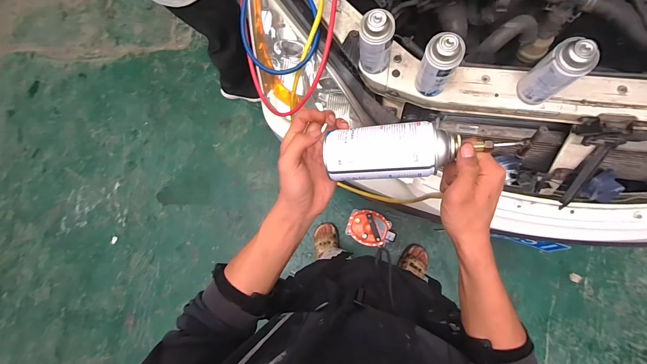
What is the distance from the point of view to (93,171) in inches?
63.18

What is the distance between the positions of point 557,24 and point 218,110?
1420 millimetres

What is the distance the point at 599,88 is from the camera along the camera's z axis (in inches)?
23.49

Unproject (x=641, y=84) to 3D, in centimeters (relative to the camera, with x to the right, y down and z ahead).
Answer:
(61.9, -19.1, 58.6)

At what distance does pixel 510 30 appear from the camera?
0.75 meters

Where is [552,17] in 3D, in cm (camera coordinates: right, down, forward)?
(57.9, -41.6, 76.1)

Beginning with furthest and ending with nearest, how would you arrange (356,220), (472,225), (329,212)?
(329,212), (356,220), (472,225)

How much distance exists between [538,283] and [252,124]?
64.36 inches

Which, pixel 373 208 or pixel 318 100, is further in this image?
pixel 373 208

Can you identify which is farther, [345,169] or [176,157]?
[176,157]

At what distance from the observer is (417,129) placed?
1.102ft

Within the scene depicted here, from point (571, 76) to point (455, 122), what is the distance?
0.889 ft

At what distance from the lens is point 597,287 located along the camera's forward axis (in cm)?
142.4

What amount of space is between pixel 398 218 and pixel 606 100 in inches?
38.86

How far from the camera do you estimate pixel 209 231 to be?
1.61 m

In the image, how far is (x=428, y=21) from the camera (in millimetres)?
1079

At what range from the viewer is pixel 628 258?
1.42 meters

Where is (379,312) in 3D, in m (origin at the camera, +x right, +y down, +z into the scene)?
(0.077, 0.179, 0.412)

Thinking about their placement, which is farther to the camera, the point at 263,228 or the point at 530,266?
the point at 530,266

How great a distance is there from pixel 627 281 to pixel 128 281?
97.27 inches

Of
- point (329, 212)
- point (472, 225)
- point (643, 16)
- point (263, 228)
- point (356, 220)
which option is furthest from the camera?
point (329, 212)

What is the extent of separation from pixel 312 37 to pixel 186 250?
134.1 cm

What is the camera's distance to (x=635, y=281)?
1.41 m
